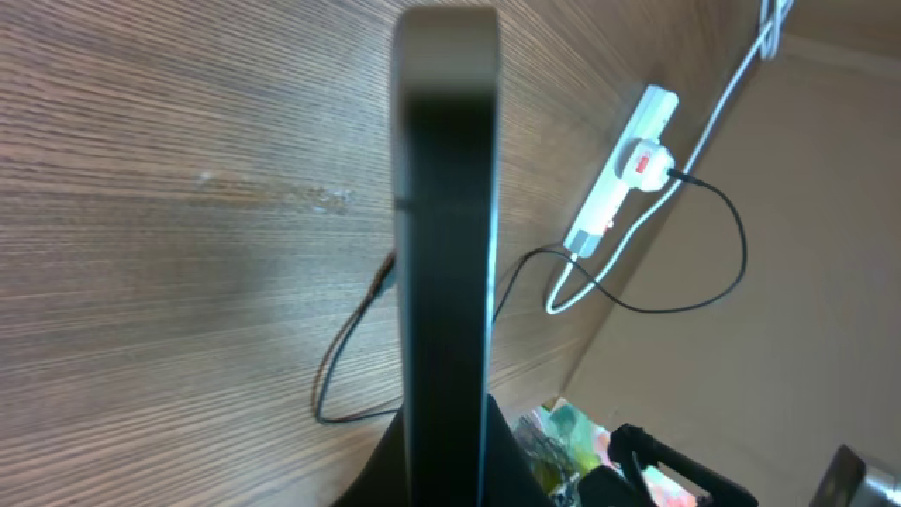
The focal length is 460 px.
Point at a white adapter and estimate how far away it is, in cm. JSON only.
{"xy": [658, 103], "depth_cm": 48.9}
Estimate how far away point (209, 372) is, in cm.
26.2
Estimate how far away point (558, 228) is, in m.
0.517
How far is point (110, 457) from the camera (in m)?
0.243
